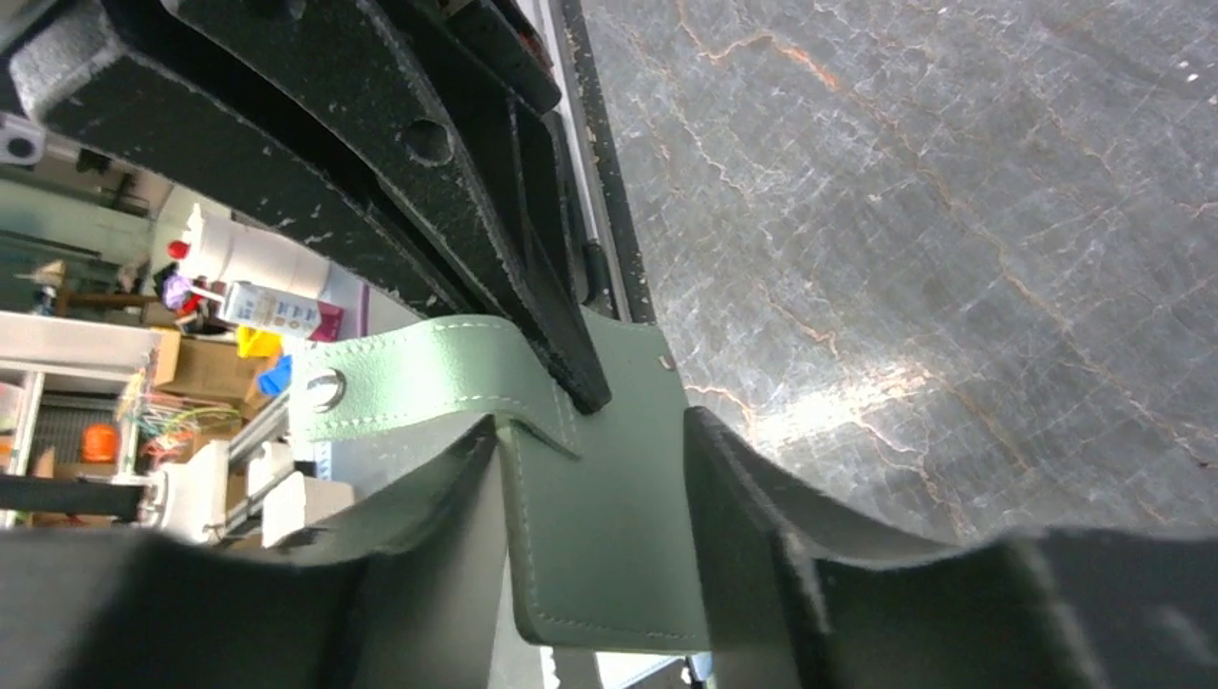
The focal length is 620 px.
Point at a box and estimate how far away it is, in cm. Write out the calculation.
Pixel: (200, 372)
Edge pixels: (201, 398), (212, 342)
Apparent span = sqrt((212 - 201)**2 + (398 - 342)**2) = 57 px
True span ~ 27.9 cm
Depth = focal length * true span / apparent span = 620 * 27.9 / 57 = 303.5 cm
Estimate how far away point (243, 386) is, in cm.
300.3
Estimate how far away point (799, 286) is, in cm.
36.6
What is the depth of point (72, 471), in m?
2.990
